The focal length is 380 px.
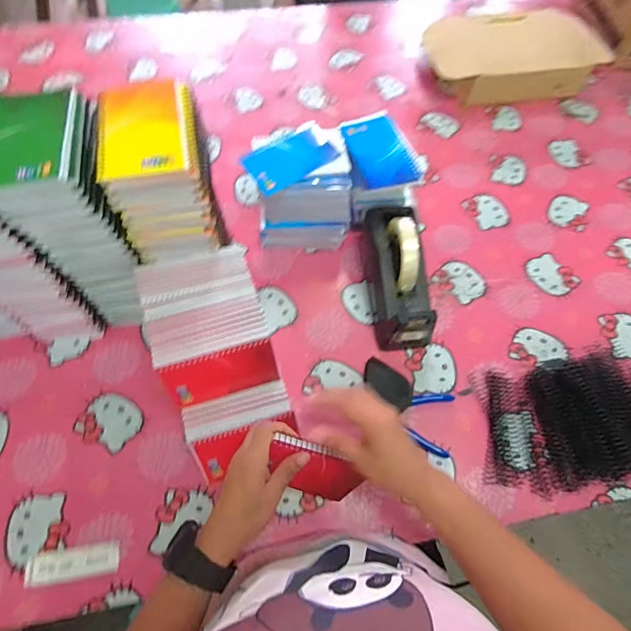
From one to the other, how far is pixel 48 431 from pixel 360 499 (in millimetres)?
434

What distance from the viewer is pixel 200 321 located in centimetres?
45.1

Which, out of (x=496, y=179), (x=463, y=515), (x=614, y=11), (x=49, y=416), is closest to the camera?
(x=463, y=515)

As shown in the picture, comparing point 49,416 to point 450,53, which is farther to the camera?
point 450,53

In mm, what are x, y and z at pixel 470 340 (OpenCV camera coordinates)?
(243, 39, 599)

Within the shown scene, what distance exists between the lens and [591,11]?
997 mm

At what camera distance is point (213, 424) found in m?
0.476

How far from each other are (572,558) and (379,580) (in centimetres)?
128.4

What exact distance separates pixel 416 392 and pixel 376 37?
908 millimetres

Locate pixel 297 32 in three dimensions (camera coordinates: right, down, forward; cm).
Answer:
(-4.6, -71.0, 96.2)

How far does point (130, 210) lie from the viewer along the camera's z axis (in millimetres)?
394

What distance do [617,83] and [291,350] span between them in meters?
0.967

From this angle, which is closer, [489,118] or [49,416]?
[49,416]

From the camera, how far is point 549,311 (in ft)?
2.042

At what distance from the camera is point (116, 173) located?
36.0cm

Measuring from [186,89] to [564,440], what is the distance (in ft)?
2.101

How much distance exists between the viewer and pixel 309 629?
256 mm

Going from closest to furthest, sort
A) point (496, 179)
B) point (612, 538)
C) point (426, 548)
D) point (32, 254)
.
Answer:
1. point (32, 254)
2. point (426, 548)
3. point (496, 179)
4. point (612, 538)

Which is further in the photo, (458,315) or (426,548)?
(458,315)

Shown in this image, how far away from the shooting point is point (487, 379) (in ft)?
1.851

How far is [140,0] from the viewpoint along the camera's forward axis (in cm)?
160.3

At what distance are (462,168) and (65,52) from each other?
0.951 m

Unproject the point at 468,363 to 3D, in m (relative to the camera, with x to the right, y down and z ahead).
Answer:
(0.231, 0.072, 0.581)
